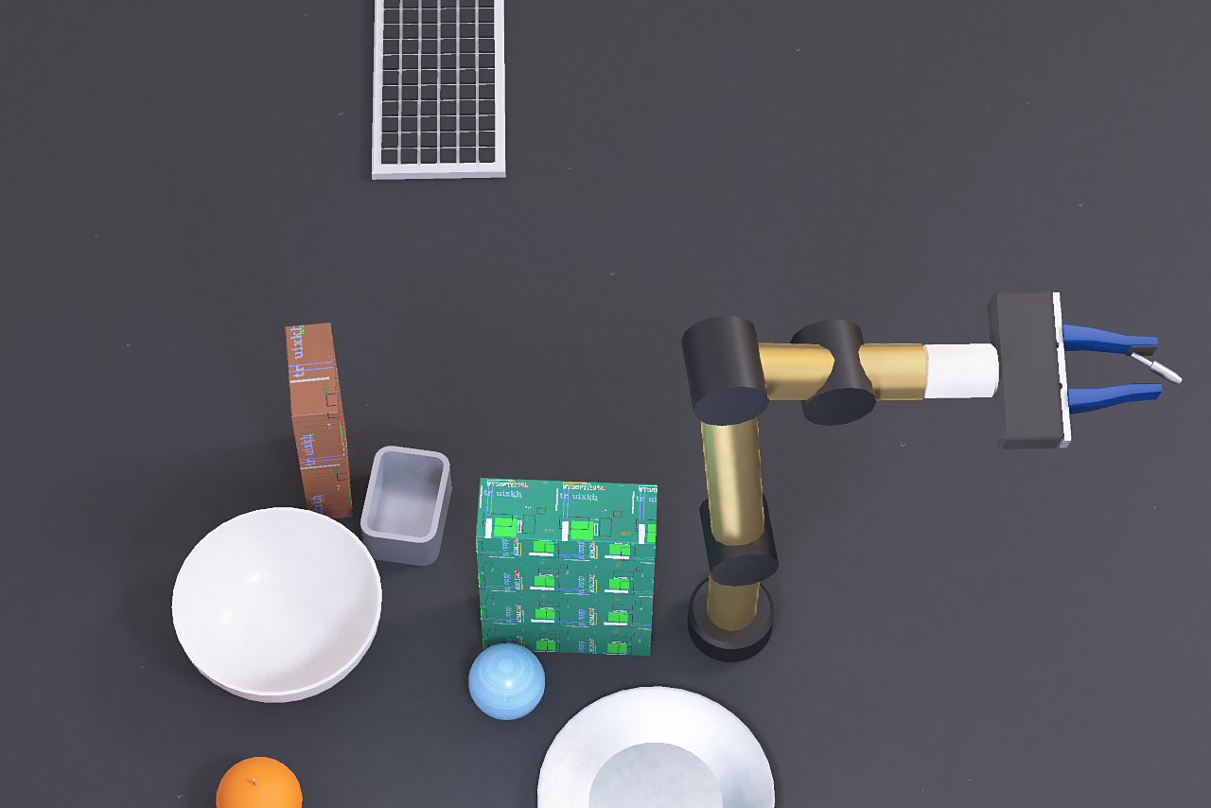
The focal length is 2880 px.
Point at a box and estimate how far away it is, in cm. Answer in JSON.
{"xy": [319, 419], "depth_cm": 246.1}
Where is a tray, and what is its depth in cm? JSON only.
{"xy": [406, 505], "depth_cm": 262.2}
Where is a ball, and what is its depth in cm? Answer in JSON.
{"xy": [506, 681], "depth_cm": 246.7}
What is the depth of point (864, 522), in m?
2.620
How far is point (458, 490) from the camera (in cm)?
263.3
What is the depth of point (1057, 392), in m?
2.241
